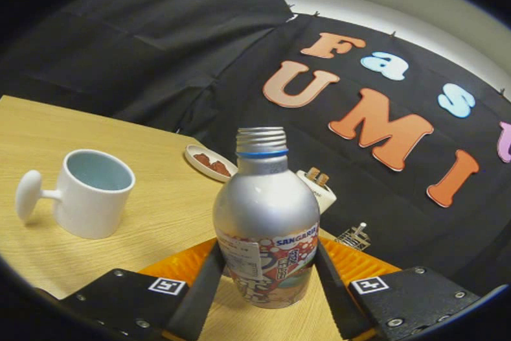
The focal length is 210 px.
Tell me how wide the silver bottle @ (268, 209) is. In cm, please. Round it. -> 6
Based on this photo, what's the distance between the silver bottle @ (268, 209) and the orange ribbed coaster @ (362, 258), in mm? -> 65
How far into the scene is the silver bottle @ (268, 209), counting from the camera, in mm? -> 98
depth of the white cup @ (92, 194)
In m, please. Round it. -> 0.14
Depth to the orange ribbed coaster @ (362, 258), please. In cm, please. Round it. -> 10
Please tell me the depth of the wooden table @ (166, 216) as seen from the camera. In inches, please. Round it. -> 12
